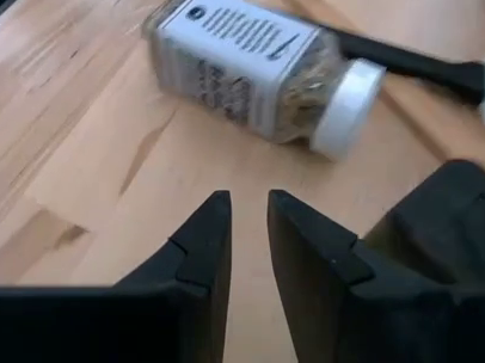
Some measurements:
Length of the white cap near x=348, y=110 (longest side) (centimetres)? My estimate is 4.3 cm.
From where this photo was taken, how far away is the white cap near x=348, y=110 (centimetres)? 15.5 cm, roughly.
